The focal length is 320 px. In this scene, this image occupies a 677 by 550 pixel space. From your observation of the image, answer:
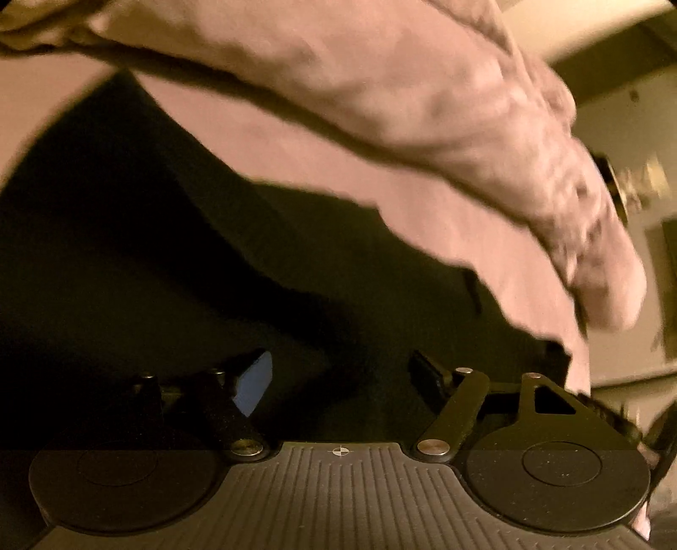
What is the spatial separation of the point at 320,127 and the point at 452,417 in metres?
0.270

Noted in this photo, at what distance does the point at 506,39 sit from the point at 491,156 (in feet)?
1.310

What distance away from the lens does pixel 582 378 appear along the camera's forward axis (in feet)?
1.782

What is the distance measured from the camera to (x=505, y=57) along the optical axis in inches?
17.73

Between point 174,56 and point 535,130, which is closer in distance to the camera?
point 174,56

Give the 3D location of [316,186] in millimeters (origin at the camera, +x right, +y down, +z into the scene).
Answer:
(-18, -77, 254)

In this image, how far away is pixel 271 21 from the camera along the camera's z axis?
0.171 metres

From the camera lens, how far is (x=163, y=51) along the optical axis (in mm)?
177

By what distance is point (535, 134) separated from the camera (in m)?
0.312

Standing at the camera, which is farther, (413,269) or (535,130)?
(535,130)

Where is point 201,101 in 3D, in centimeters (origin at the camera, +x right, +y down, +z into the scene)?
(-10.9, -14.2, 20.5)

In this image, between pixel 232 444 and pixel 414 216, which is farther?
pixel 414 216

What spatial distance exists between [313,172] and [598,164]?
233.3 cm

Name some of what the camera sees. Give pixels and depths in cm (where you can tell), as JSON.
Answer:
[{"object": "dark garment", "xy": [177, 271]}, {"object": "sheet", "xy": [444, 237], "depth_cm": 32.8}, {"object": "duvet", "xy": [423, 84], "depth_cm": 24.5}]

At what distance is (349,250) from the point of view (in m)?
0.220

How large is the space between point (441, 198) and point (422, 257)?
0.373 feet

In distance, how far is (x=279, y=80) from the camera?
214 mm

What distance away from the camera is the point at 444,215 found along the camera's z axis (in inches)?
13.29
